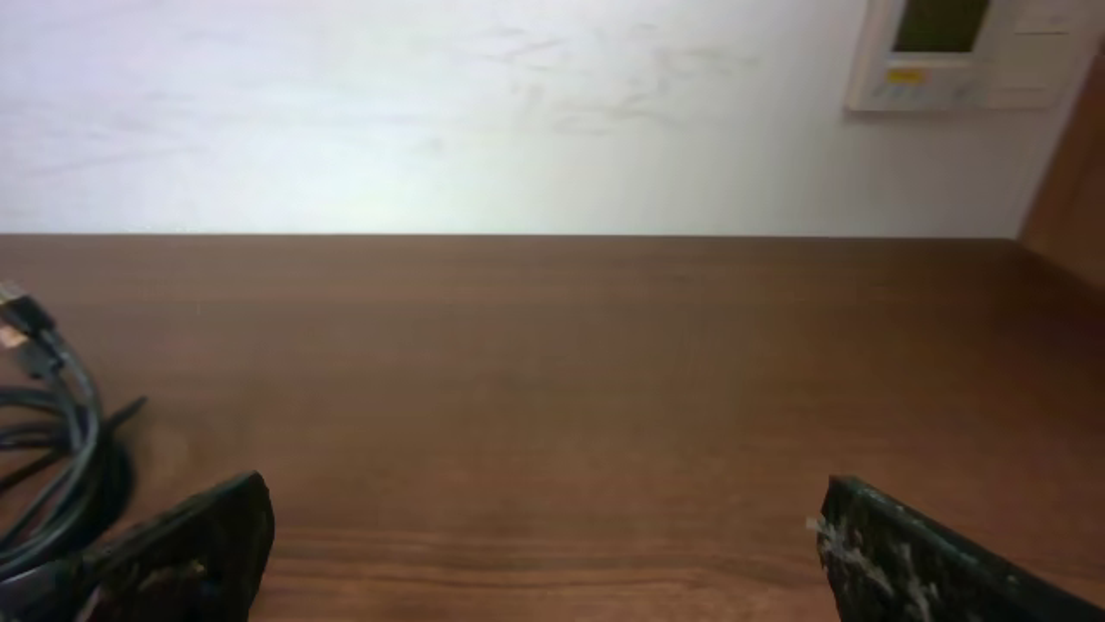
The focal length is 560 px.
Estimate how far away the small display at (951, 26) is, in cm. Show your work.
Actual size ≈ 7.8 cm
Opposite edges: (900, 26), (981, 26)
Size in the image = 981 − 900 = 81 px
Depth = focal length × actual size / size in the image = 560 × 7.8 / 81 = 53.9 cm
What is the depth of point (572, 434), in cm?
35.3
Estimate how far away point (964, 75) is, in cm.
54.5
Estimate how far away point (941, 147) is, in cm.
58.9
